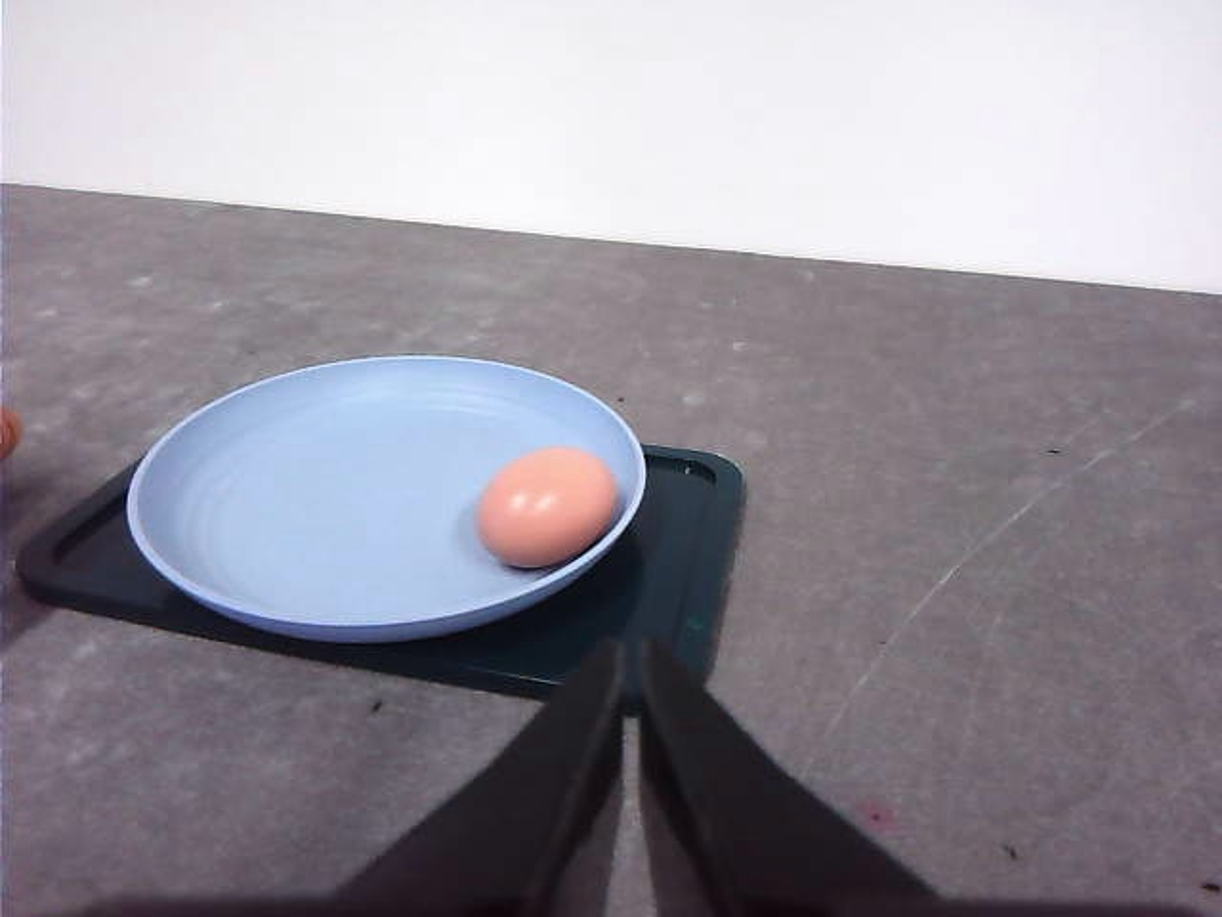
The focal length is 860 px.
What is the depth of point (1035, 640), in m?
0.321
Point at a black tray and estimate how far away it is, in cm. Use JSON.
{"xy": [655, 587], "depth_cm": 33.5}
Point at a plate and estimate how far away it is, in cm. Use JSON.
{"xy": [308, 505], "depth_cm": 36.5}
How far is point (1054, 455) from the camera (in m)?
0.441
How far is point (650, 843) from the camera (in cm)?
10.2
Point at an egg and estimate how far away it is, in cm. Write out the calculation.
Location: (548, 505)
Edges: (478, 507), (613, 507)
Apparent size = 613 - 478 = 135 px
Real size ~ 5.1 cm
Depth = focal length * real size / apparent size = 860 * 5.1 / 135 = 32.5 cm
